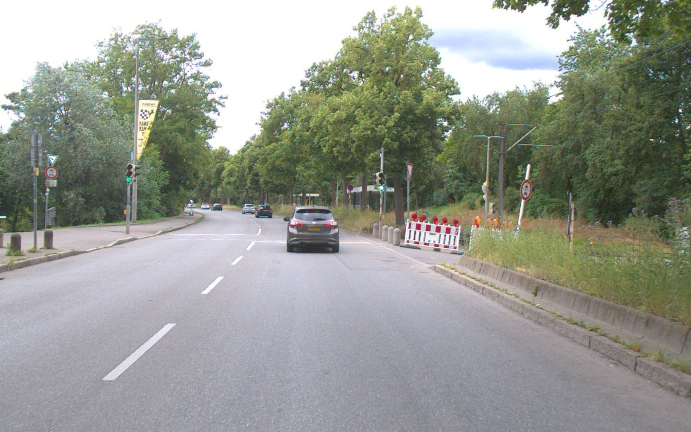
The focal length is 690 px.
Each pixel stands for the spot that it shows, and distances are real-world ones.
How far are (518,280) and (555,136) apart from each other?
39.5 meters

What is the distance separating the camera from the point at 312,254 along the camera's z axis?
21.8 meters

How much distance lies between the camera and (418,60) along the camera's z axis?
37.9 meters

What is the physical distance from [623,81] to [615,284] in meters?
34.5

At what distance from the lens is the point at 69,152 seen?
153 feet

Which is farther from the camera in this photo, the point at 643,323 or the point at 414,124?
the point at 414,124

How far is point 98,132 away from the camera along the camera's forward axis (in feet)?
154

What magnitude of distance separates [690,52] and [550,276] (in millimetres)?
33726

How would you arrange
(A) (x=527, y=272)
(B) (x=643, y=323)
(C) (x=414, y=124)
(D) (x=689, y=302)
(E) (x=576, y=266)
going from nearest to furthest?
(D) (x=689, y=302) < (B) (x=643, y=323) < (E) (x=576, y=266) < (A) (x=527, y=272) < (C) (x=414, y=124)

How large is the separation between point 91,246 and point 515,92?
48.6 metres

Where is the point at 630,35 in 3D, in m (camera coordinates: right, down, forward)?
(5.47, -3.30, 13.20)

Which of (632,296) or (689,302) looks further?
(632,296)

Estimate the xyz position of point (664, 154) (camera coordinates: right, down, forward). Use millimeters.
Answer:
(17590, -3232, 38079)

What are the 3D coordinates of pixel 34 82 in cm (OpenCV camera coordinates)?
(-2035, -831, 4459)

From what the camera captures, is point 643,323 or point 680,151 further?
point 680,151

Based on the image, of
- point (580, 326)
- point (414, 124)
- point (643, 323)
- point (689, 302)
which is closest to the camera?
point (689, 302)

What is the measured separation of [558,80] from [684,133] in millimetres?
18809

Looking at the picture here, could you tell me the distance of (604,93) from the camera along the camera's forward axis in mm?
46182

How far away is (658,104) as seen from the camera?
126 feet

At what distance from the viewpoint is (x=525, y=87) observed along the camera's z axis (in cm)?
6467

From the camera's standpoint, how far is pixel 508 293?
11.5 meters

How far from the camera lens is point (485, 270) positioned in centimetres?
1420

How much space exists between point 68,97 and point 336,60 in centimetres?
1791
